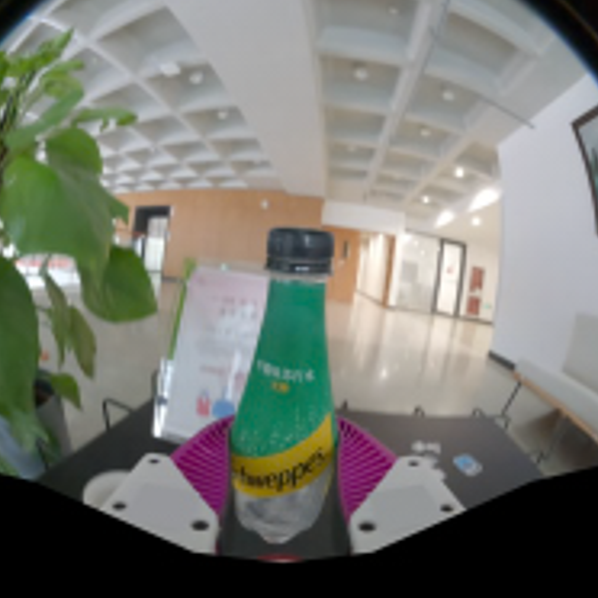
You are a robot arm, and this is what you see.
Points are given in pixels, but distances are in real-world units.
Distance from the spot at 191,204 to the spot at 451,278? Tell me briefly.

About 7.98 meters.

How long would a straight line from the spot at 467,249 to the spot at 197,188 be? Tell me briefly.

Best guess: 8.31 meters.

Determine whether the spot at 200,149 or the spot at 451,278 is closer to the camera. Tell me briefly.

The spot at 200,149 is nearer.

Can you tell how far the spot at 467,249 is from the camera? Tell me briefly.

I'd estimate 7.42 meters.

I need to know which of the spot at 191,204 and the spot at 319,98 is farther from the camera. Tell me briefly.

The spot at 191,204 is the farther one.

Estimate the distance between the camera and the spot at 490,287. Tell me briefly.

The spot at 490,287 sits about 7.07 meters away.

